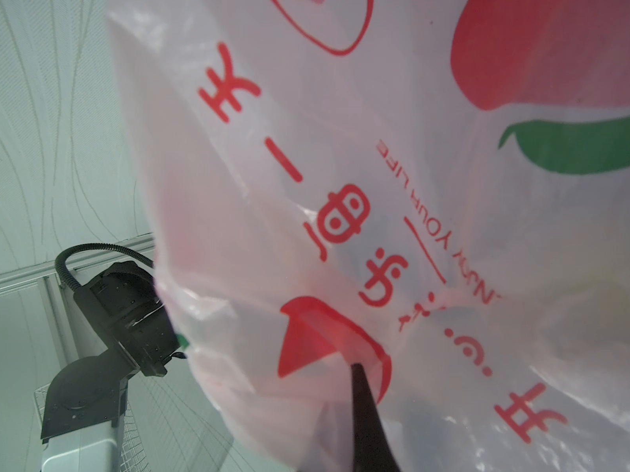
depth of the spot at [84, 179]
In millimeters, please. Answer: Roughly 544 mm.
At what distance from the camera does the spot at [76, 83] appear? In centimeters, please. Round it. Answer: Roughly 43 cm.
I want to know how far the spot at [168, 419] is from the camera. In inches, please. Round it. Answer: Roughly 24 in.
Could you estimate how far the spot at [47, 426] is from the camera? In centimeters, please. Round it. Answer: Roughly 29 cm.
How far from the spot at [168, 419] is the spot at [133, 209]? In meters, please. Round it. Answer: Roughly 0.44 m.
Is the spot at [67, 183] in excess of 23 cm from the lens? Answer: Yes.
